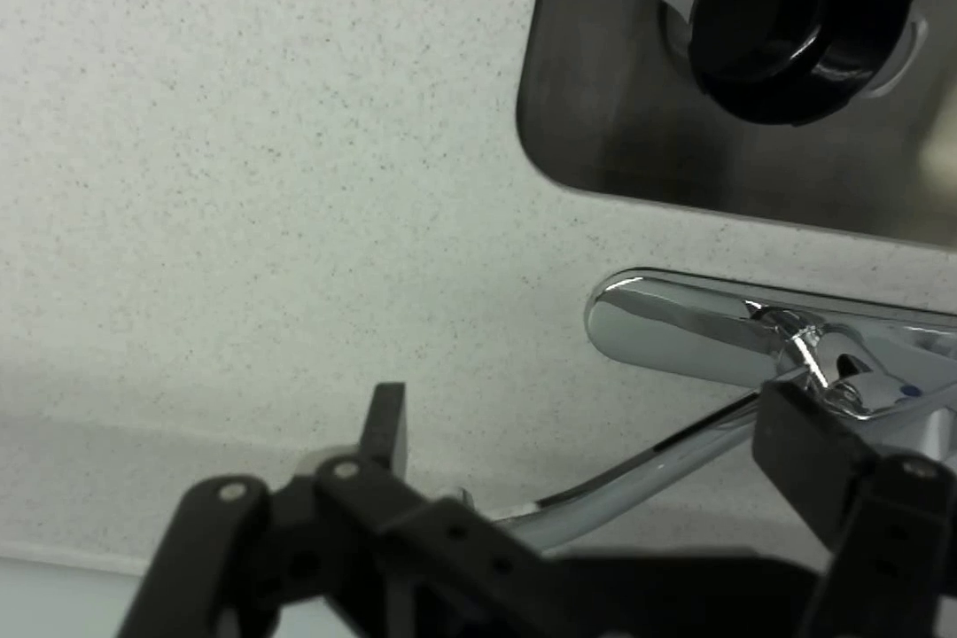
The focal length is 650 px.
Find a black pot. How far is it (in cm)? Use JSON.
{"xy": [787, 54], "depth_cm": 37.4}
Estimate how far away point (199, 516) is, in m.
0.102
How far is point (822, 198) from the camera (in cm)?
47.4
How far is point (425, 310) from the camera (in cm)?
37.9
